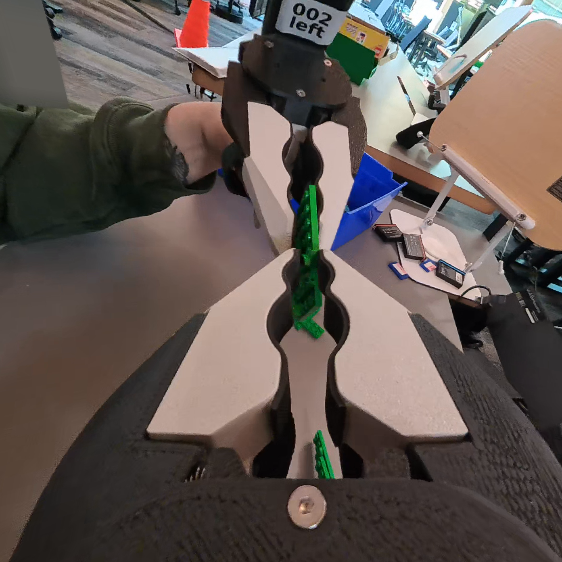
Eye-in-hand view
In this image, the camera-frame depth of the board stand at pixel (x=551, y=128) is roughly 443 millimeters.
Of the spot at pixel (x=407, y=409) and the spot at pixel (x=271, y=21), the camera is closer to the spot at pixel (x=407, y=409).
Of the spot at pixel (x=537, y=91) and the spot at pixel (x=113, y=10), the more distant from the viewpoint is the spot at pixel (x=113, y=10).
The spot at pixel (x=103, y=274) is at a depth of 375 millimeters.
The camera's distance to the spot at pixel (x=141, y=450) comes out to 64 millimeters.
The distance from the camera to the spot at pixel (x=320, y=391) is 354 millimeters.
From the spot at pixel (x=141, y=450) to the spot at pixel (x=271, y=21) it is 244 millimeters.
